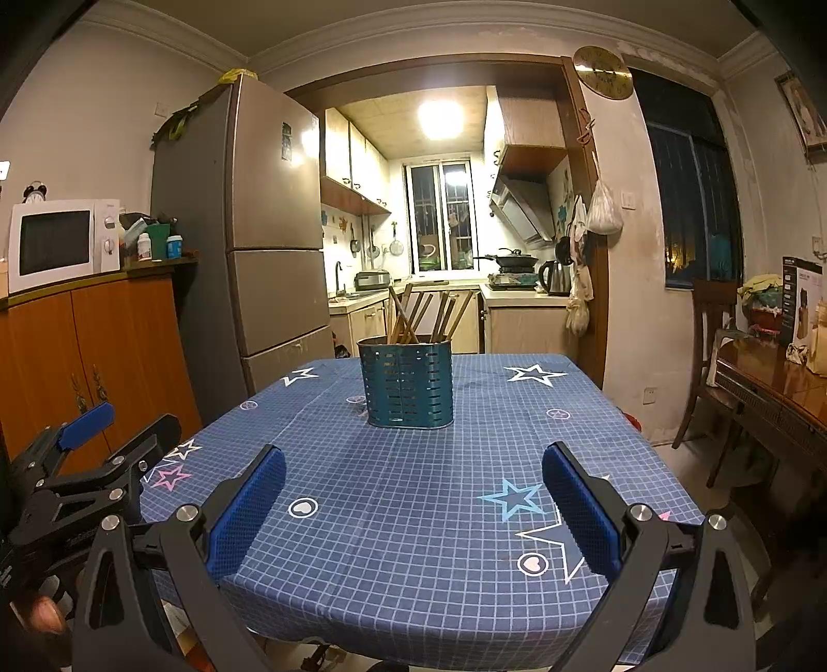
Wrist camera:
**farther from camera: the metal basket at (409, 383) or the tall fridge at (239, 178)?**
tall fridge

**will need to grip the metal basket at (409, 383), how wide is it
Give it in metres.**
0.140

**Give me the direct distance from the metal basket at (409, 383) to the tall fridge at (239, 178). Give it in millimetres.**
888

